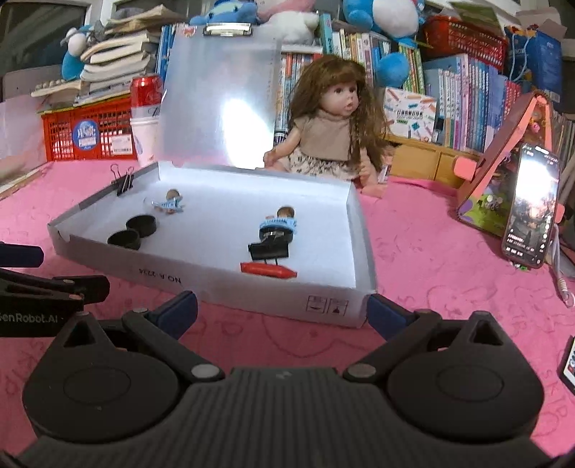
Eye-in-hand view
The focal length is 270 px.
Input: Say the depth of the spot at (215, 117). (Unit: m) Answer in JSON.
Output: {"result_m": 0.457}
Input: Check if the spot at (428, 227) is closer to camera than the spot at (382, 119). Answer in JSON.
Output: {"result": true}
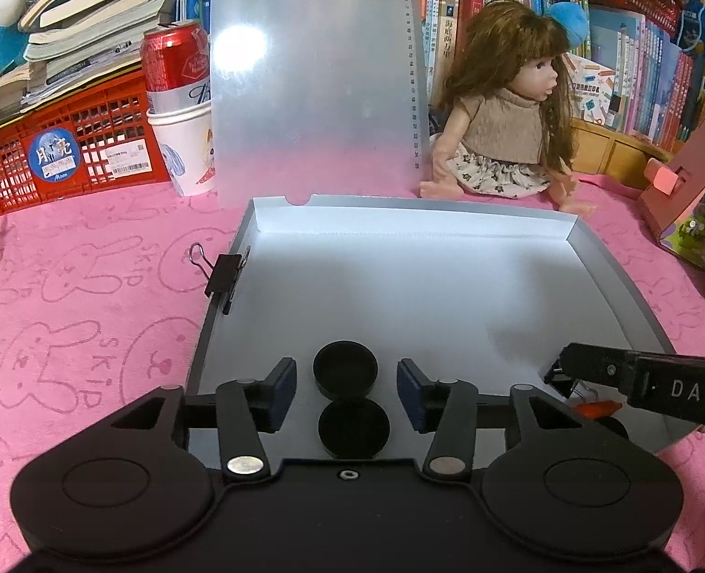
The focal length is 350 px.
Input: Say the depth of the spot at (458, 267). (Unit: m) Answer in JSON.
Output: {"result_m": 0.253}
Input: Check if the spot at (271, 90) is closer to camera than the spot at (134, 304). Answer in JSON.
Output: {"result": false}
